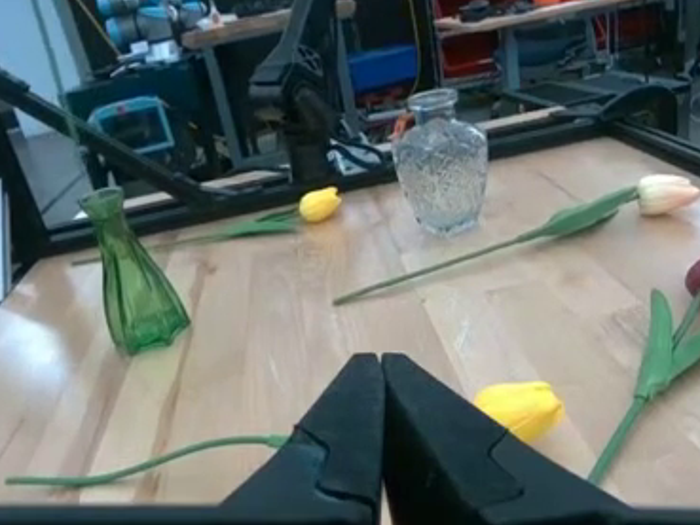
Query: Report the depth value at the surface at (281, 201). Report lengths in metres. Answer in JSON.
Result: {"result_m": 0.756}
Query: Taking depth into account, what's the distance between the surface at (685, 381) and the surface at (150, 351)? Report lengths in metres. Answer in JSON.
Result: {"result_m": 0.377}
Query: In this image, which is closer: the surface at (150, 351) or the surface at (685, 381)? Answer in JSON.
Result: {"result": "surface at (685, 381)"}
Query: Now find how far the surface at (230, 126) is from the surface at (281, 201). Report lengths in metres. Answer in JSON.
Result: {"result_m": 2.231}
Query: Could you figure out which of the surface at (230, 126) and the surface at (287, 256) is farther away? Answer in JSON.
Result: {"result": "surface at (230, 126)"}
